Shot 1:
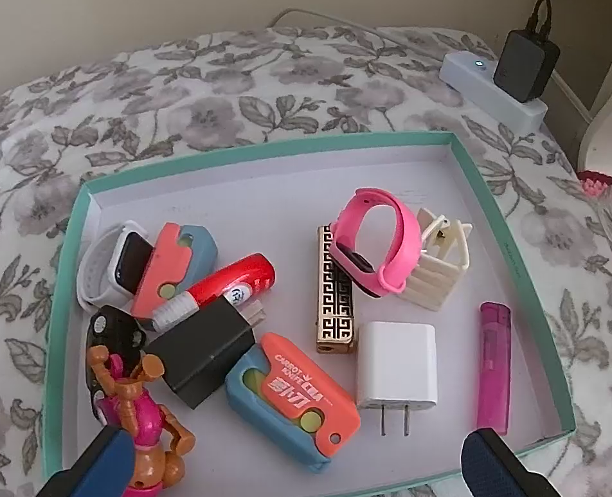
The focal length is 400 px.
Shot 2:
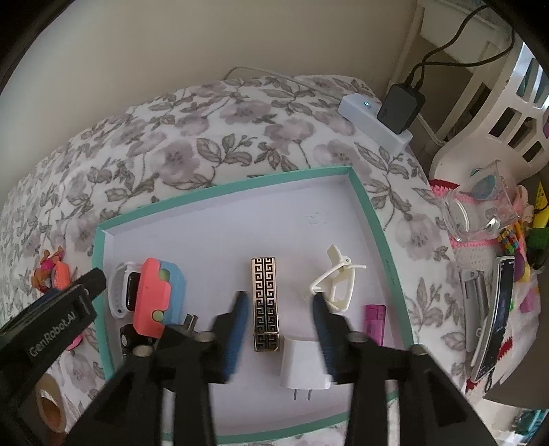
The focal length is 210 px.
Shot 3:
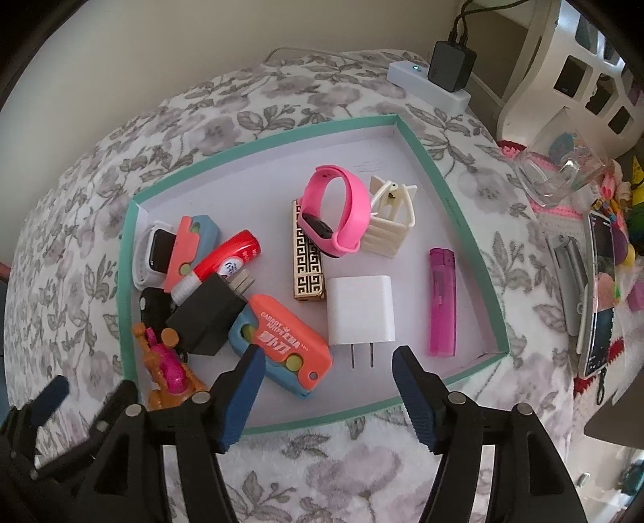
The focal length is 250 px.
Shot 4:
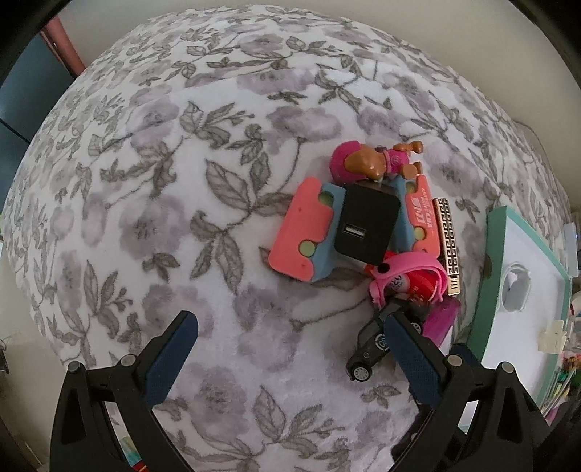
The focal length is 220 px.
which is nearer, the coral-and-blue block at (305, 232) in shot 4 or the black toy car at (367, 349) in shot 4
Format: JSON {"value": "black toy car"}
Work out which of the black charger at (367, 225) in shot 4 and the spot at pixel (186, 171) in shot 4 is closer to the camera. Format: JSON {"value": "black charger at (367, 225) in shot 4"}
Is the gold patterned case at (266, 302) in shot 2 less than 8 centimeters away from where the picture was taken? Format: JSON {"value": false}
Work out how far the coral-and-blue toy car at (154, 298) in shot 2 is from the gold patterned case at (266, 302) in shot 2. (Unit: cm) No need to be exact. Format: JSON {"value_cm": 10}
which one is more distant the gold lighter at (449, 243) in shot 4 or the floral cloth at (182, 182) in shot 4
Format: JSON {"value": "floral cloth"}
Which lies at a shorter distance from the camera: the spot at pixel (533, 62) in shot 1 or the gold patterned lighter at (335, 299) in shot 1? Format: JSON {"value": "gold patterned lighter at (335, 299) in shot 1"}
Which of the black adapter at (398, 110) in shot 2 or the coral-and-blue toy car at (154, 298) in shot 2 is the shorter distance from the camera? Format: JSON {"value": "coral-and-blue toy car"}
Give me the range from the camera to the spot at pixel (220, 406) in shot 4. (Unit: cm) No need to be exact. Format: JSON {"value_cm": 14}
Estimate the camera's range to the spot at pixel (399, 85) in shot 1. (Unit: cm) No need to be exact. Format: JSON {"value_cm": 38}
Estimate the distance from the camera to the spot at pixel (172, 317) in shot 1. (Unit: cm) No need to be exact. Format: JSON {"value_cm": 20}
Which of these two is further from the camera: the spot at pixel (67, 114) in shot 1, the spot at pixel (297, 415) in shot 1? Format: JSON {"value": "spot at pixel (67, 114) in shot 1"}
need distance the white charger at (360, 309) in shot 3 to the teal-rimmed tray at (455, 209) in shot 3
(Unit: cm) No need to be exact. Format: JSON {"value_cm": 11}
